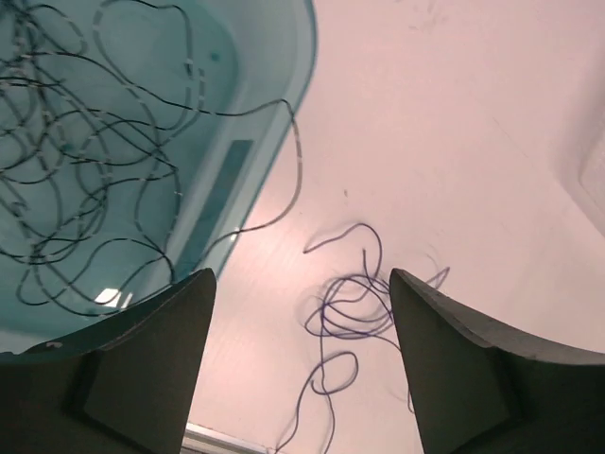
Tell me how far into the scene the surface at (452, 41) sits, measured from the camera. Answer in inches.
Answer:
15.4 inches
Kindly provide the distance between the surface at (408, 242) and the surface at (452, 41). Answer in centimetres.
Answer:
22.0 centimetres
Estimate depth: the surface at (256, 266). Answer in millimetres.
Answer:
355 millimetres
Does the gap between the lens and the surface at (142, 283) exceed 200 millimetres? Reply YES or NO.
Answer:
YES
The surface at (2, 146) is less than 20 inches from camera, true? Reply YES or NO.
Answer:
YES
